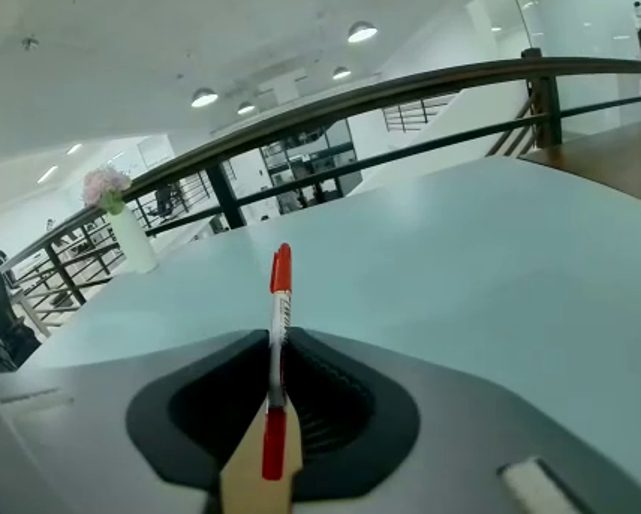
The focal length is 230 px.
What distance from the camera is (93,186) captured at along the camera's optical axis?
332mm

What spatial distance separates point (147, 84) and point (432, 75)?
5342 mm

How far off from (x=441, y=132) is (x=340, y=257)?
247.3 centimetres

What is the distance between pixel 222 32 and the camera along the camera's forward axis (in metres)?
2.839

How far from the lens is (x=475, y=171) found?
53.5 centimetres

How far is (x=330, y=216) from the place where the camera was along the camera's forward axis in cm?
55.0

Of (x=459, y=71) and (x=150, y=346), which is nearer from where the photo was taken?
(x=150, y=346)

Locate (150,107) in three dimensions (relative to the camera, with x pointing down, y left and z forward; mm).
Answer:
(-3169, 3561, 3353)

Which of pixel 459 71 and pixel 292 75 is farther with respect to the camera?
pixel 292 75

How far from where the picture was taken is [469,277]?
0.268m

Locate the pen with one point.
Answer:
(282, 288)

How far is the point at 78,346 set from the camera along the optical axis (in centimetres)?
29.5

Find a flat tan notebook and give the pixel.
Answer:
(249,505)

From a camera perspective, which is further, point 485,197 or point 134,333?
point 485,197

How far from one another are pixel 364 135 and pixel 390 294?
8.983 metres

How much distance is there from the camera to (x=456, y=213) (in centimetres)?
39.8

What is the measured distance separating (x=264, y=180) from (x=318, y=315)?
30.334 ft

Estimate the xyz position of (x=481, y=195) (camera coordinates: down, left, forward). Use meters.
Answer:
(-0.115, -0.335, 0.423)

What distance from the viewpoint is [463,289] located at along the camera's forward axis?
256 mm
